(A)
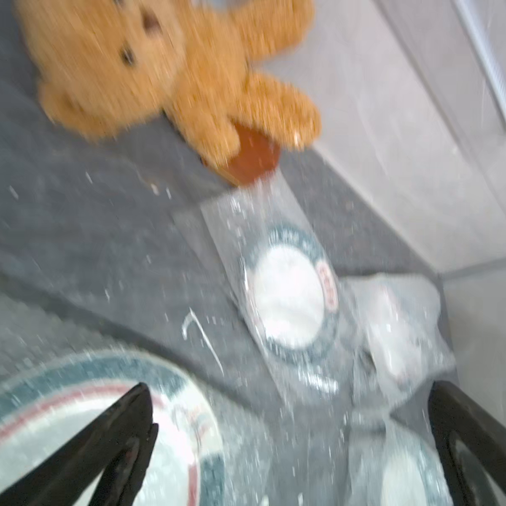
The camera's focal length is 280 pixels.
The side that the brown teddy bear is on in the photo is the left.
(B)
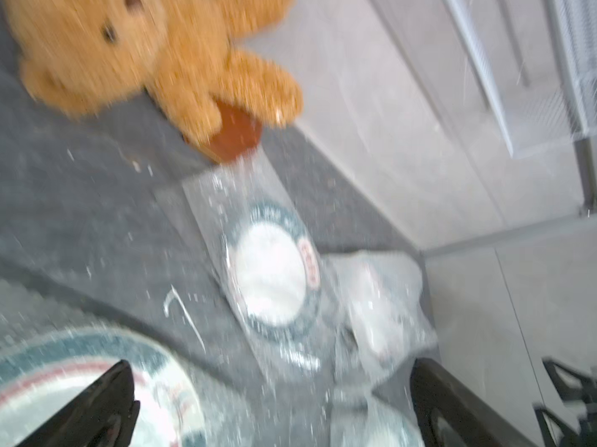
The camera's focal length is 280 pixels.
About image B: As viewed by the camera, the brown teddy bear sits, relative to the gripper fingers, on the left.
